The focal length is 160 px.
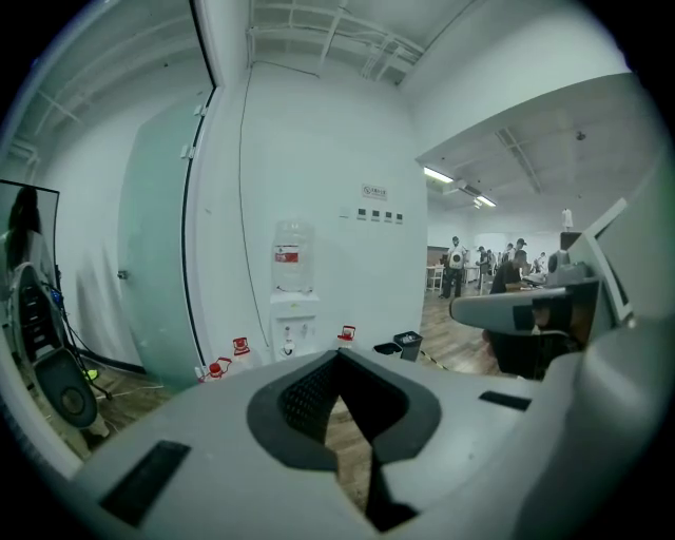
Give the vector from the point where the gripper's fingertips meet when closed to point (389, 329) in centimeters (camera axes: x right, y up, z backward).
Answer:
(51.4, -55.5, -141.1)

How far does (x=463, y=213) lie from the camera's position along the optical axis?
4838mm

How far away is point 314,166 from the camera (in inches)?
44.39

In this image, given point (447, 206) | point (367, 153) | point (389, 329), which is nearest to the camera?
point (367, 153)

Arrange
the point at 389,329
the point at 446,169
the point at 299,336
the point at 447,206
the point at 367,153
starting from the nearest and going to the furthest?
the point at 299,336 < the point at 367,153 < the point at 389,329 < the point at 446,169 < the point at 447,206

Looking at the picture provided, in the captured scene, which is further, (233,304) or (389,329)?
(389,329)

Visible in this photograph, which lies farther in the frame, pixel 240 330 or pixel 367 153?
pixel 367 153

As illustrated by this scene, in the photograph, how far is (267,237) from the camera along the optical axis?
3.505ft

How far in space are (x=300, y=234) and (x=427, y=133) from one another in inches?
69.42

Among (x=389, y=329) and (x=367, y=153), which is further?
(x=389, y=329)

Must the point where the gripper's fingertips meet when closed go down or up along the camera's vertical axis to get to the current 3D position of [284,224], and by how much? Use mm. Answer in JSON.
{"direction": "up", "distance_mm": 332}

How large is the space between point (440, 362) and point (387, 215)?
64.86 inches

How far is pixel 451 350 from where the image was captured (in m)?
1.59

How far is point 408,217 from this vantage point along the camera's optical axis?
1478 millimetres

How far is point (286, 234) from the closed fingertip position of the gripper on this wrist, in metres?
0.91

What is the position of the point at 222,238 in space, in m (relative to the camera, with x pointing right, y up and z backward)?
(-0.810, 0.217, -0.956)

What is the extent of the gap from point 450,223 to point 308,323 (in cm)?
578.1

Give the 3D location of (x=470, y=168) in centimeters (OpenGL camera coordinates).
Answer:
(367.2, 282.5, -319.4)

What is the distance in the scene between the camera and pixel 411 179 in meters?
1.46

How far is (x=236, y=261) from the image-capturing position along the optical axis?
100.8 cm

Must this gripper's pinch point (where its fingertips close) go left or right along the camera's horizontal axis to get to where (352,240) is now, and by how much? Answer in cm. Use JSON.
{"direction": "right", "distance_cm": 11.2}

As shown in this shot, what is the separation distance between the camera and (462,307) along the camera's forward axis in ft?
0.42

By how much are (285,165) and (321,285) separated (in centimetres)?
97.7

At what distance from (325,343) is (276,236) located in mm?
946

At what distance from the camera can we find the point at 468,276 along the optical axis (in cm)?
502.7

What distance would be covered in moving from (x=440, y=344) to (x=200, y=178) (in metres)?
2.85

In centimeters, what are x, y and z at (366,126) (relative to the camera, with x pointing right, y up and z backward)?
(27.5, 141.2, -123.2)
